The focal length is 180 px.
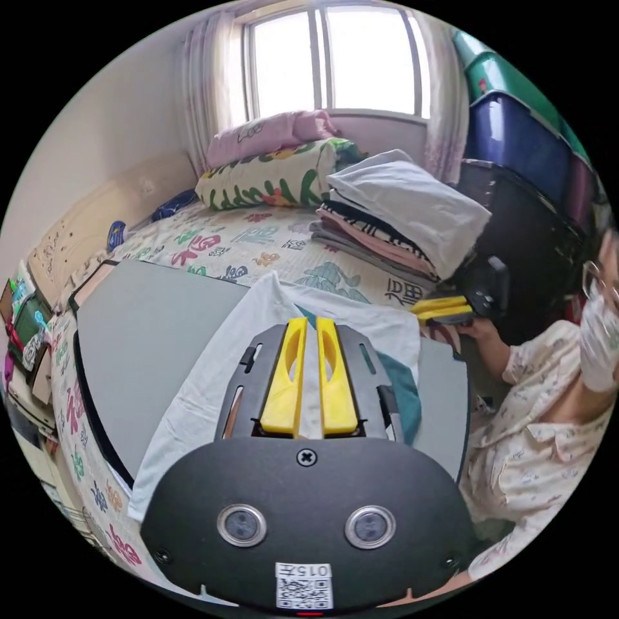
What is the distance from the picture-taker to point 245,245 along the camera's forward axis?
85.7 centimetres

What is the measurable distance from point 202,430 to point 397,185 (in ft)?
3.09

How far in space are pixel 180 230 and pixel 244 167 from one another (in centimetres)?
76.9

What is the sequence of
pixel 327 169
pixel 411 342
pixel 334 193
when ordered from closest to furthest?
pixel 411 342, pixel 334 193, pixel 327 169

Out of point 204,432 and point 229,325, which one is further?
point 229,325

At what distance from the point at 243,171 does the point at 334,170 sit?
0.76 meters

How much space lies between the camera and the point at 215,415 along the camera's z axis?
1.097 feet

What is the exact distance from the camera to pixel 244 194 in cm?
122.0

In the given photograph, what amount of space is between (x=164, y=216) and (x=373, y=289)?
270.5 centimetres

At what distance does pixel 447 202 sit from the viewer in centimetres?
45.9

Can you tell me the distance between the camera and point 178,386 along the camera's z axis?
38.3 cm

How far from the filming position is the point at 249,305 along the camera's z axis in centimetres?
53.9

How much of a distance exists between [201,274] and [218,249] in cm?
23.2

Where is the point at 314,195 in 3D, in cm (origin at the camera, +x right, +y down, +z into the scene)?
(1.4, -80.3, 105.7)

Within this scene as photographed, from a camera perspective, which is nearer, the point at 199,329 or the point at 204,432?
the point at 204,432

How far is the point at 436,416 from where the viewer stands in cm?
31.7

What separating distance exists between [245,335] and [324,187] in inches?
40.90

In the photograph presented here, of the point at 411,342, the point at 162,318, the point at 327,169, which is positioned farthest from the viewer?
the point at 327,169

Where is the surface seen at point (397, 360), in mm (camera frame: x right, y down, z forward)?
(212, 110, 418)

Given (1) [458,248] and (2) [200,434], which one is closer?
(2) [200,434]

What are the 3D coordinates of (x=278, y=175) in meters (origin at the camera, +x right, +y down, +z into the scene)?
(-0.237, -0.981, 1.027)

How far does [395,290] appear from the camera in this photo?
0.62 meters

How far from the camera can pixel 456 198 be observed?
17.60 inches
